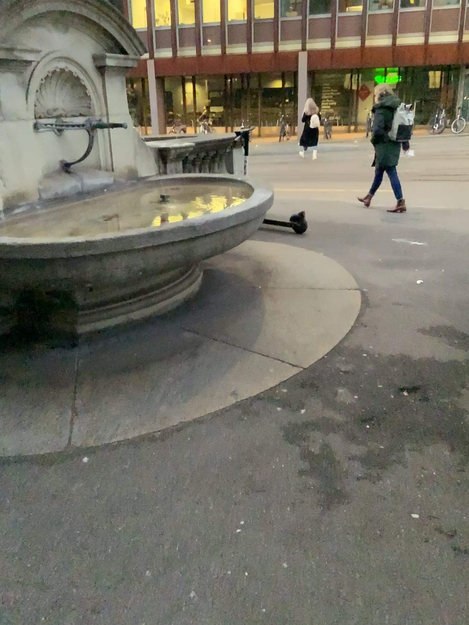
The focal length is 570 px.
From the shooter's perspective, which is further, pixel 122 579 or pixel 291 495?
pixel 291 495

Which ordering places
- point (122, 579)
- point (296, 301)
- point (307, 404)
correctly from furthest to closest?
point (296, 301), point (307, 404), point (122, 579)

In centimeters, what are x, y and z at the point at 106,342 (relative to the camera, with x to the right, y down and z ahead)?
(-83, 19, 369)

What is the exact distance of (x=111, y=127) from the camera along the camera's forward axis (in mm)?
4786

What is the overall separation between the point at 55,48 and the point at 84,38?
37 cm

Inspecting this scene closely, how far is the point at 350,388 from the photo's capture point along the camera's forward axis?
308 cm

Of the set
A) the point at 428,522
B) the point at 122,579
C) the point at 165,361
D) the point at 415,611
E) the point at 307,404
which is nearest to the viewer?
the point at 415,611

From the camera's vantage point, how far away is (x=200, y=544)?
2.01m

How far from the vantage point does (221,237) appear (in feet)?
12.6

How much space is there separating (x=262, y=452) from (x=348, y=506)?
481 mm

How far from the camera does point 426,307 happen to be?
4.22 meters

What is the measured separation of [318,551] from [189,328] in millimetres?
2127

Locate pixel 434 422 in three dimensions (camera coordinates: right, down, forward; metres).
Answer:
(0.94, 0.52, 2.72)

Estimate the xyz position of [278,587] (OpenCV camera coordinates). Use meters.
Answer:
(0.14, 0.87, 1.83)

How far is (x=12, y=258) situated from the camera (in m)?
3.00

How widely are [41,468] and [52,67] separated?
9.46 ft

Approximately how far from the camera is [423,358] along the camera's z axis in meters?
3.41

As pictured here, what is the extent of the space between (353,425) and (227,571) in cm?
106

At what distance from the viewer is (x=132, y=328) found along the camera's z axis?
3.90 metres

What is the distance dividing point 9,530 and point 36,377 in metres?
1.27

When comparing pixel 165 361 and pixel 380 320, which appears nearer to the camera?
pixel 165 361

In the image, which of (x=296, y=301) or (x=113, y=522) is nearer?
(x=113, y=522)

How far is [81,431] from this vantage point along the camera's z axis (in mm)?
2714
